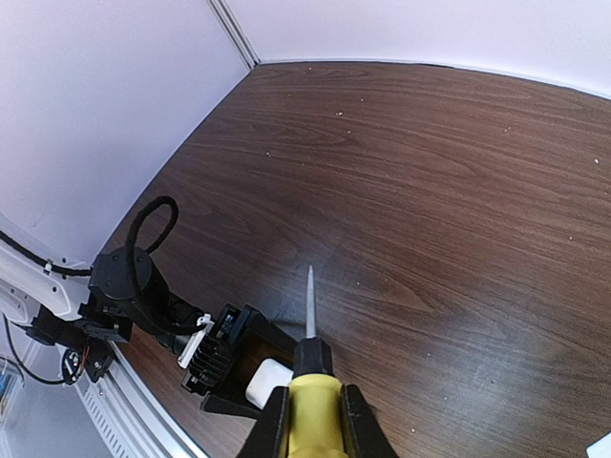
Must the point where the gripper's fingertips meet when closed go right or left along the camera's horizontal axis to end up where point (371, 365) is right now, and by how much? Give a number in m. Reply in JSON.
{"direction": "right", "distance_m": 0.060}

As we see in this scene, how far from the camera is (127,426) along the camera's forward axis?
34.9 cm

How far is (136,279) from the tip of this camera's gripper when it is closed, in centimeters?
22.3

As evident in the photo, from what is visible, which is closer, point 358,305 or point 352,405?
point 352,405

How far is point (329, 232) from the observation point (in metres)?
0.407

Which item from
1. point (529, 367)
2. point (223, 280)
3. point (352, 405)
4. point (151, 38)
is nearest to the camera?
point (352, 405)

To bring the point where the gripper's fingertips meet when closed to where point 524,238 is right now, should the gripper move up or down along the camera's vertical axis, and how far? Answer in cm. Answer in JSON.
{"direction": "up", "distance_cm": 4.2}

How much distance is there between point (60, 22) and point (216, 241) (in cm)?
57.1

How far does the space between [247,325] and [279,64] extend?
0.670 meters

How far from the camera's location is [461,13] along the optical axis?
43.6 cm

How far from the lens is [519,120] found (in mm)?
390

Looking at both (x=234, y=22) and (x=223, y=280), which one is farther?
(x=234, y=22)

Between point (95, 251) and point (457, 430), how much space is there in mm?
779

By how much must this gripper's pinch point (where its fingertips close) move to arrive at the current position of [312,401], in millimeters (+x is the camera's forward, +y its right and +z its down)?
(-12, -1, -7)

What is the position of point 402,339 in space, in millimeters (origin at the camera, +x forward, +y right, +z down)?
(303, 93, 112)

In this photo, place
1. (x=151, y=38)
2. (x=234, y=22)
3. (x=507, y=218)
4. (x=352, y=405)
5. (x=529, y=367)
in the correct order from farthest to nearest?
(x=234, y=22) > (x=151, y=38) > (x=507, y=218) > (x=529, y=367) > (x=352, y=405)

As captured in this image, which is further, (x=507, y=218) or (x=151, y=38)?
(x=151, y=38)

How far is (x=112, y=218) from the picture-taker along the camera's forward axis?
0.670 m

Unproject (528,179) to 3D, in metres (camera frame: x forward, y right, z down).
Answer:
(0.338, 0.272, -0.059)

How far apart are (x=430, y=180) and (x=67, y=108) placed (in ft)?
2.273

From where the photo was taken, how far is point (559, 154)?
33.8cm

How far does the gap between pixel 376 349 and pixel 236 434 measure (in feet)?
0.604

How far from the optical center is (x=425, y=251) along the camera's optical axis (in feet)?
1.132

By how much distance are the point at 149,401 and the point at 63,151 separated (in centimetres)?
52.4

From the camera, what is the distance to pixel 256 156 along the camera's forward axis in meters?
0.548

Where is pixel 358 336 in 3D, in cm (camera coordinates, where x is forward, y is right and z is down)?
(32.2, 5.0, 11.4)

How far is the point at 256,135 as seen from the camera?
588 millimetres
